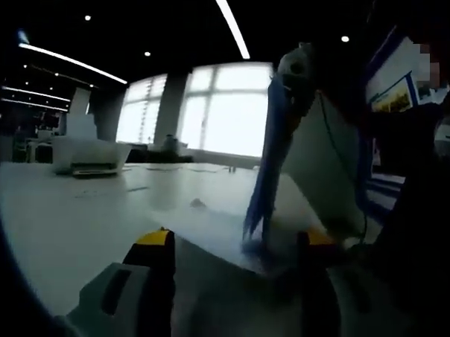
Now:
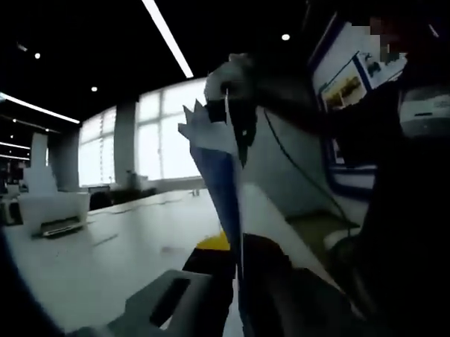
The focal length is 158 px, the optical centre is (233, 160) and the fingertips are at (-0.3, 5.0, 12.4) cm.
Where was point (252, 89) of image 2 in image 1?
[315, 77]
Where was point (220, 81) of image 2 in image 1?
[291, 61]
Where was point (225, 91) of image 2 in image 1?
[293, 71]
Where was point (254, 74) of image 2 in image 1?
[316, 65]
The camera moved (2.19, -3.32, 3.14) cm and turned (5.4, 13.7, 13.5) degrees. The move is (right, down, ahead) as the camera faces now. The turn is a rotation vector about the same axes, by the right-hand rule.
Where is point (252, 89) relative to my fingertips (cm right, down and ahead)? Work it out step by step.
Match in image 1: (315, 77)
Lens distortion: too large to triangulate
Depth: about 22.1 cm
Right of the camera: about 2.9 cm
Down from the camera: about -10.7 cm
From the fingertips = (right, down, depth) - fingertips = (2.9, -10.7, 22.1) - (-0.3, 5.0, 12.4) = (3.2, -15.7, 9.7) cm
Between the fingers? no
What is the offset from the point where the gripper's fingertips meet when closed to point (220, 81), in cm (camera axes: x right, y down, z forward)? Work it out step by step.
Match in image 1: (291, 61)
Lens distortion: too large to triangulate
Depth: about 20.1 cm
Right of the camera: about -1.9 cm
Down from the camera: about -11.1 cm
From the fingertips = (right, down, depth) - fingertips = (-1.9, -11.1, 20.1) - (-0.3, 5.0, 12.4) = (-1.6, -16.1, 7.7) cm
Between the fingers? no
